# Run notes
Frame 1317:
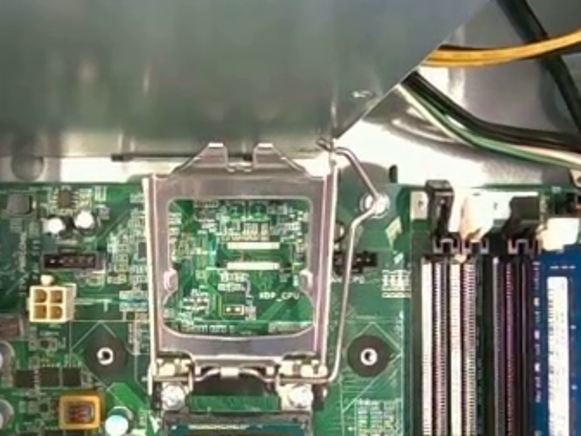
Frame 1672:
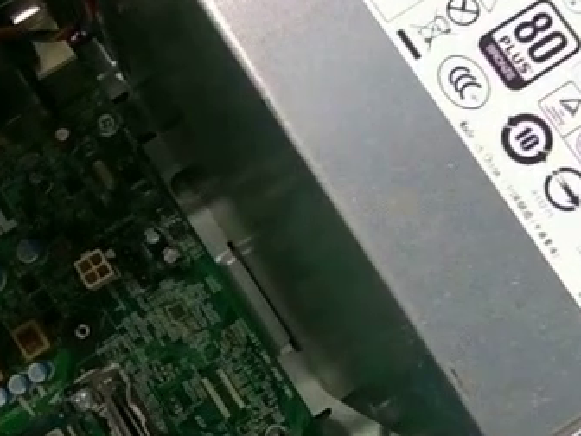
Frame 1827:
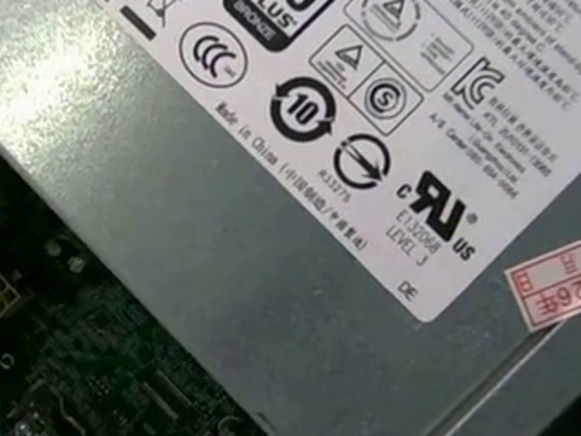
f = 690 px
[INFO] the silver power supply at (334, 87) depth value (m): 0.07
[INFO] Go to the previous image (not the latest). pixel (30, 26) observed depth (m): 0.20
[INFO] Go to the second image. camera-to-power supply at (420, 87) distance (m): 0.10
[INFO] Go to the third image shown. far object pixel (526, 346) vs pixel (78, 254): pixel (78, 254)
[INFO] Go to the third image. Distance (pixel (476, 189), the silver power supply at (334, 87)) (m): 0.02
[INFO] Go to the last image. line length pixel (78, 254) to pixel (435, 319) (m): 0.16
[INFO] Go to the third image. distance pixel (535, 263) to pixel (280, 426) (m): 0.03
